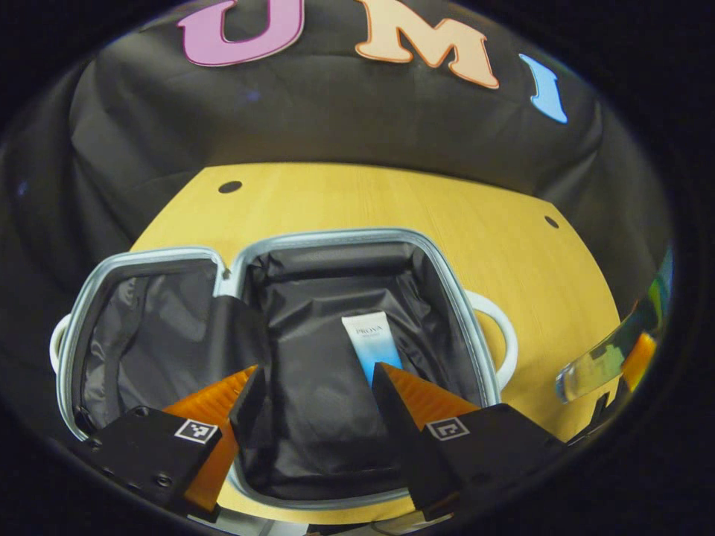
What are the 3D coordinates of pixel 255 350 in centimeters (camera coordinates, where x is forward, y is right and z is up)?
(18.9, -9.0, -8.5)

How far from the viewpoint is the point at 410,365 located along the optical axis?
23.7 centimetres

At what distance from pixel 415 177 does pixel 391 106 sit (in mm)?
202

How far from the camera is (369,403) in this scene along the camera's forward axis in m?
0.206

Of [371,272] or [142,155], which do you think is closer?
[371,272]

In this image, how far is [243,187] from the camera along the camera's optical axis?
438 mm

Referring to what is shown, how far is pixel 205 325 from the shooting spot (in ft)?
0.634

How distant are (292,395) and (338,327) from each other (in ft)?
0.321

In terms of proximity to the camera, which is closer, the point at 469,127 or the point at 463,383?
the point at 463,383

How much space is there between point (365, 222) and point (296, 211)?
4.77 inches

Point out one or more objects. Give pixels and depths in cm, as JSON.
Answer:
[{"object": "open suitcase", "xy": [332, 240], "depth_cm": 26.3}, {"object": "yellow wooden bench", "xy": [436, 216], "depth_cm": 42.6}, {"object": "tube", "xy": [370, 344], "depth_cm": 23.3}, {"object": "white loop handle", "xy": [500, 347], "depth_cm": 26.0}]

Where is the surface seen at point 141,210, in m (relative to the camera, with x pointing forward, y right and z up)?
(0.490, -0.657, 0.215)

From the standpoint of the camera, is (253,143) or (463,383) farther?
(253,143)

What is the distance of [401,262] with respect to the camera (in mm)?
286

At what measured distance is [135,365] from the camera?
15.0cm

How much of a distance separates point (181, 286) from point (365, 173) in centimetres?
45.8

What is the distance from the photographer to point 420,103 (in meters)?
0.380

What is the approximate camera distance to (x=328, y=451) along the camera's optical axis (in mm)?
162
